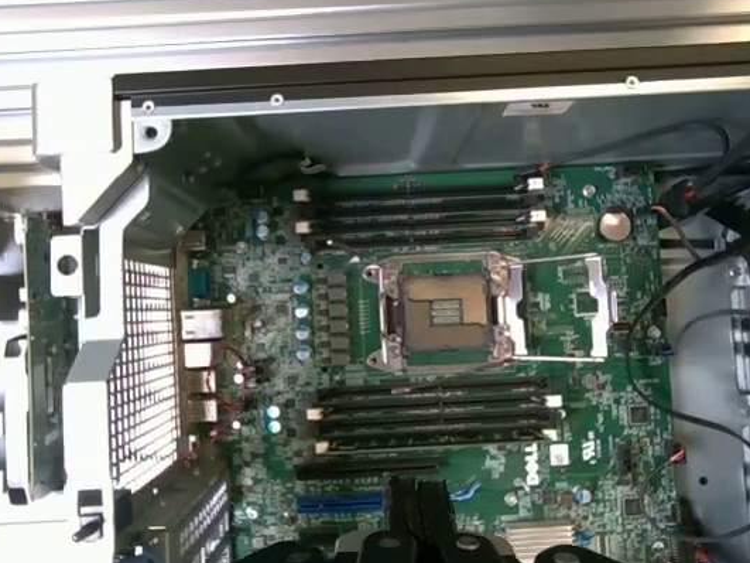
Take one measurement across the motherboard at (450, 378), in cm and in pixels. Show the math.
Actual size ≈ 27.7 cm
Endpoints: (185, 386), (626, 373)
Size in pixels = √((626 − 185)² + (386 − 373)²) = 441 px
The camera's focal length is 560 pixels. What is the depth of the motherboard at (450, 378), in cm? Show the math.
Distance from the camera = focal length × actual size ÷ size in pixels = 560 × 27.7 ÷ 441 = 35.2 cm
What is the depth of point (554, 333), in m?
0.355
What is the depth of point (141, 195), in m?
0.227
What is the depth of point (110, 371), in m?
0.213
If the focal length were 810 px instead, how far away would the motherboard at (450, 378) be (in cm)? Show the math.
Distance from the camera = focal length × actual size ÷ size in pixels = 810 × 27.7 ÷ 441 = 50.9 cm
